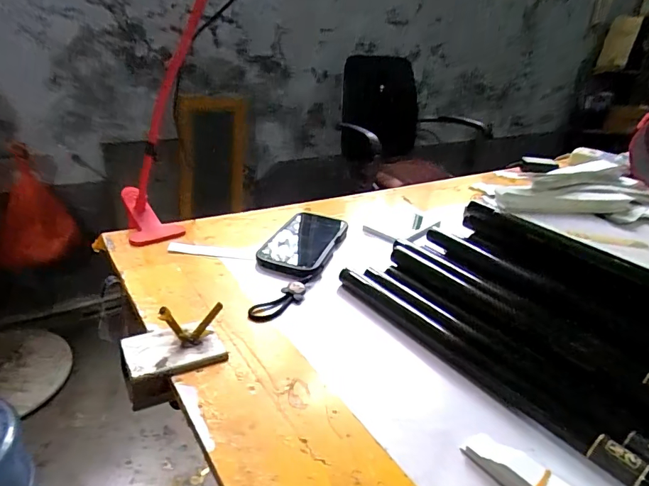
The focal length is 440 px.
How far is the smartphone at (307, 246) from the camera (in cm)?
58.9
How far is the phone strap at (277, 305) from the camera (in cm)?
46.8
